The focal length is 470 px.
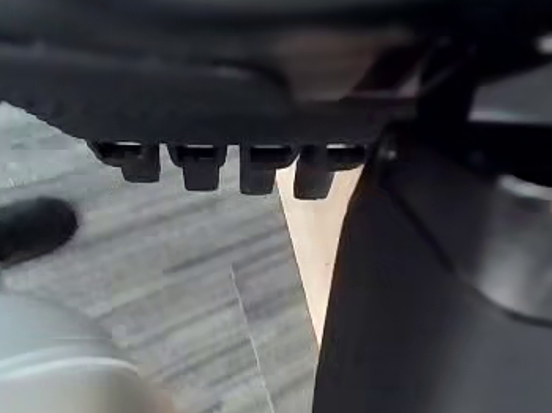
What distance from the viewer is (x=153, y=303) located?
0.624 meters

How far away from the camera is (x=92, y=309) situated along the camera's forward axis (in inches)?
22.75

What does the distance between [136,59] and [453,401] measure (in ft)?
0.159

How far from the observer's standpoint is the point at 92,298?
578 millimetres

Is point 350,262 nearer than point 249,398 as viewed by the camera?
Yes

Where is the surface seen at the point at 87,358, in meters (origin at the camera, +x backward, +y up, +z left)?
(-0.133, -0.045, 0.056)

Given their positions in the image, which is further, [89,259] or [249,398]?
[249,398]

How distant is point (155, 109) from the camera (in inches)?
2.60

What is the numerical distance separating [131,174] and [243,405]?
66.2cm

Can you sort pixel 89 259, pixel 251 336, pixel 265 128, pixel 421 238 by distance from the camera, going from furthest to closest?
pixel 251 336 > pixel 89 259 > pixel 265 128 > pixel 421 238

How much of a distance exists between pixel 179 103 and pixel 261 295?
67.6 centimetres

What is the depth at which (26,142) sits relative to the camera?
1.752ft

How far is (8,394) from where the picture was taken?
11.4 cm

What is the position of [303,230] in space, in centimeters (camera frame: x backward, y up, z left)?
(-71.2, -3.8, -4.0)

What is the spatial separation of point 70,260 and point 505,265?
0.590 metres

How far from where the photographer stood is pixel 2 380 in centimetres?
12.1

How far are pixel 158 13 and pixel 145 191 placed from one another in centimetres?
59.3

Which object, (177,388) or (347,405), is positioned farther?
(177,388)

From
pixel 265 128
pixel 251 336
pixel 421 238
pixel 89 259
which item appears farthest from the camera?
pixel 251 336

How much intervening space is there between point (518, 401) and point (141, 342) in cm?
62.7

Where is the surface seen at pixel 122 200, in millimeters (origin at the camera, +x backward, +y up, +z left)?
(-598, 7, 201)

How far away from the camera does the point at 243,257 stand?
2.303ft

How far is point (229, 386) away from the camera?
0.693 metres
